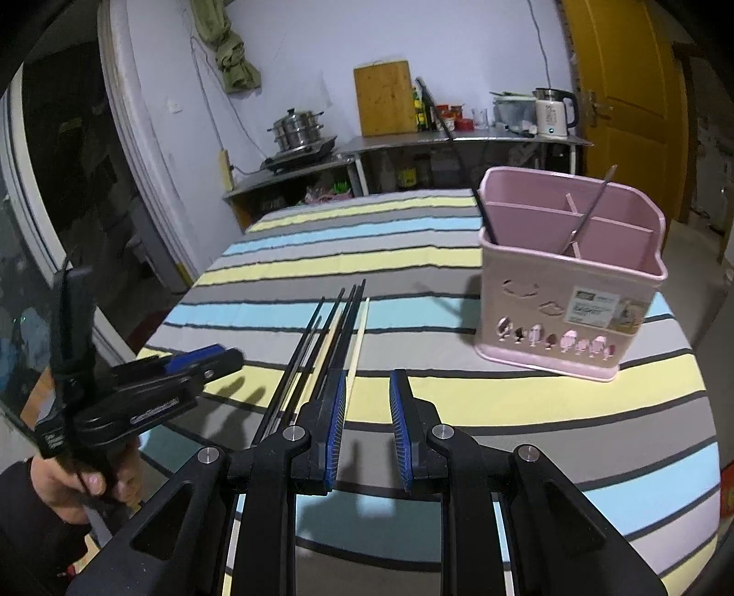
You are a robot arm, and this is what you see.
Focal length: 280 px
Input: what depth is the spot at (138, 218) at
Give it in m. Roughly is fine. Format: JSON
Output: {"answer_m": 1.4}
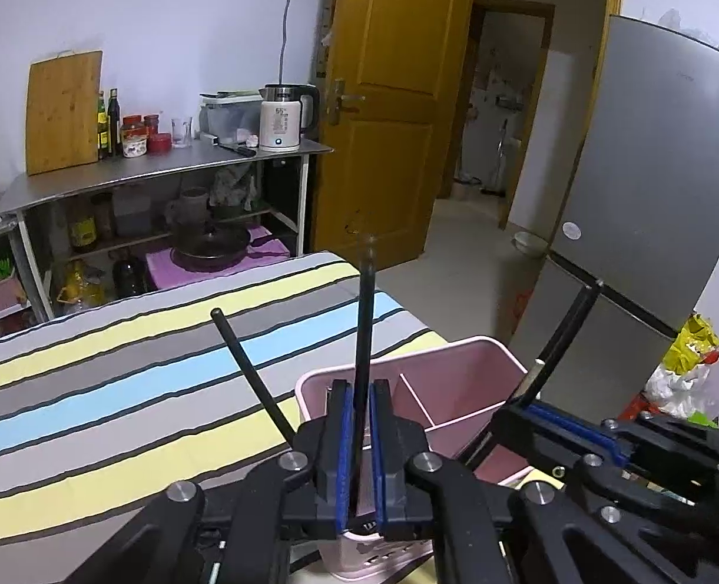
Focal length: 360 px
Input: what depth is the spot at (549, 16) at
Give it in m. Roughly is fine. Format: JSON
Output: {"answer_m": 1.9}
